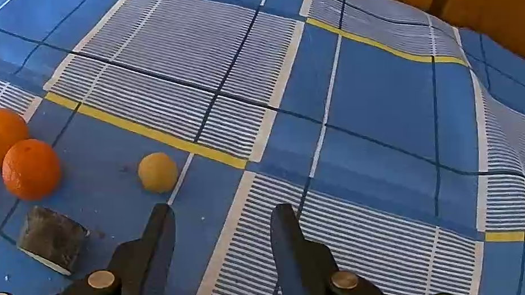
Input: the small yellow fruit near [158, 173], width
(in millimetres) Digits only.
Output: 23
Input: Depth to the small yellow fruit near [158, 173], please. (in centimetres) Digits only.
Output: 20.2
